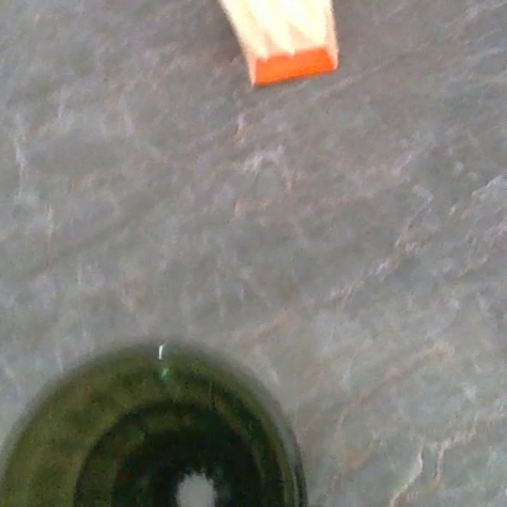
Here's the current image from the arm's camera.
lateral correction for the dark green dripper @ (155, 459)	Left
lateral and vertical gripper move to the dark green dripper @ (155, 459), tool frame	Left by 50 mm; down by 136 mm
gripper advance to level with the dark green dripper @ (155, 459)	111 mm
